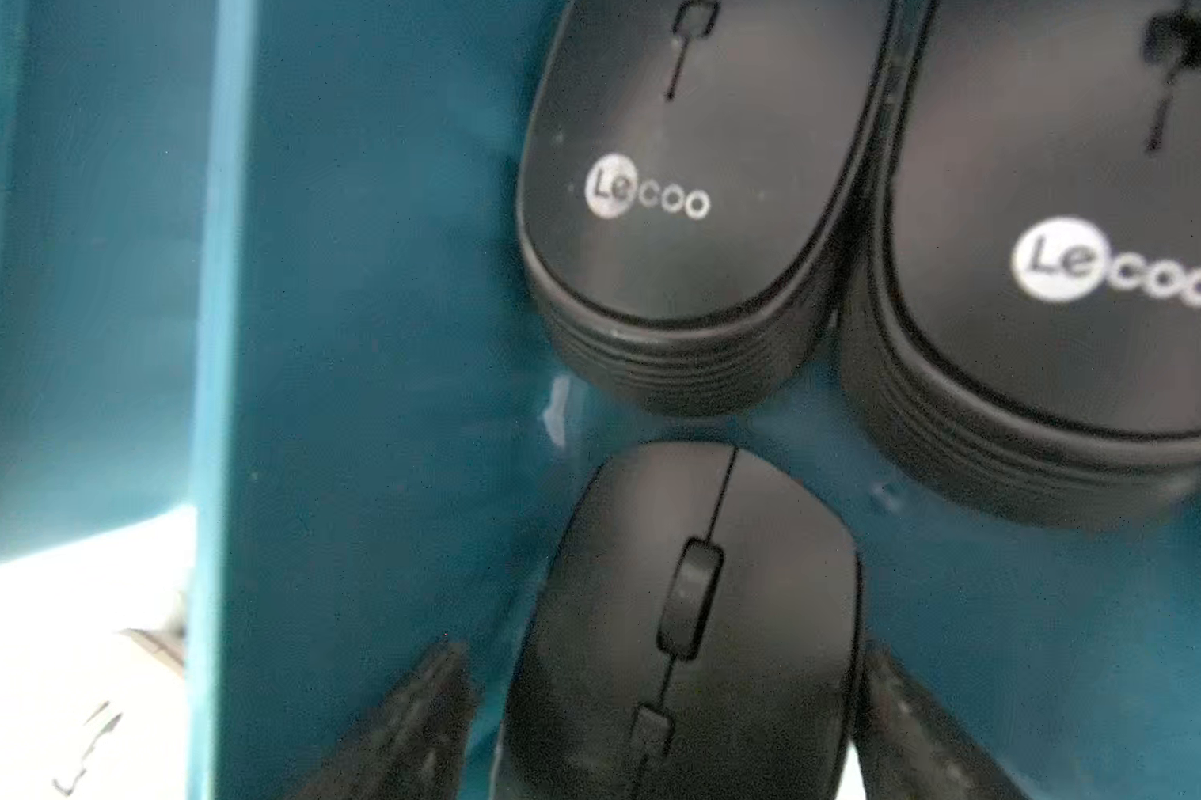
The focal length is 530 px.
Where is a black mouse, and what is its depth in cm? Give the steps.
Position in the image: (684, 650)
Edge pixels: (526, 640), (856, 685)
Span in the image = sqrt((856 - 526)^2 + (685 - 640)^2) = 333 px
Actual span ≈ 5.6 cm
Distance = focal length * actual span / span in the image = 530 * 5.6 / 333 = 8.9 cm
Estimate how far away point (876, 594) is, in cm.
10.3
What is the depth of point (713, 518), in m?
0.094
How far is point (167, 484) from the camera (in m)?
0.126
